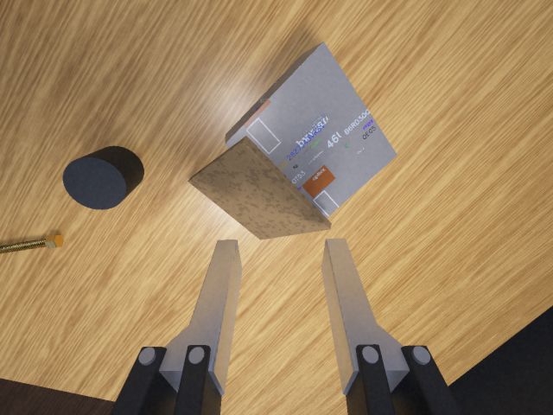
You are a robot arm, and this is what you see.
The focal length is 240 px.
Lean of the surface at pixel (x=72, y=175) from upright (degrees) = 90°
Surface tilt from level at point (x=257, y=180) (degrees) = 45°
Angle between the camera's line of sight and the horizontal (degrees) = 64°
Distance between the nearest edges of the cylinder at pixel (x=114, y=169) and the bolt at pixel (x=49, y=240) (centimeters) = 5.1 cm
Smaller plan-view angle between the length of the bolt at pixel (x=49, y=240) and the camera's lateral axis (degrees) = 4°
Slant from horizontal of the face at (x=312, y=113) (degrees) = 0°
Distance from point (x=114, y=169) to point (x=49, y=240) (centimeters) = 8.8 cm
